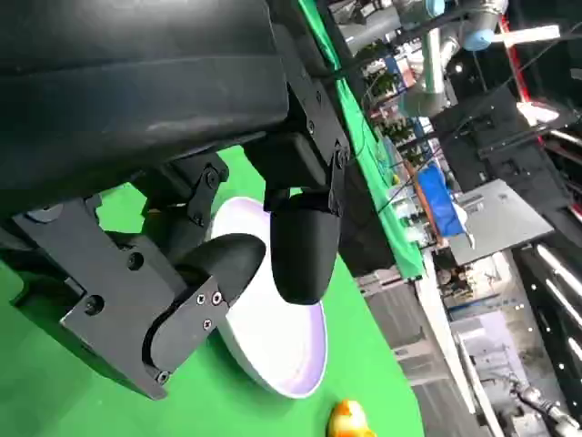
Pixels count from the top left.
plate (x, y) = (283, 360)
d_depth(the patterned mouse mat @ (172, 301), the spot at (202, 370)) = not found
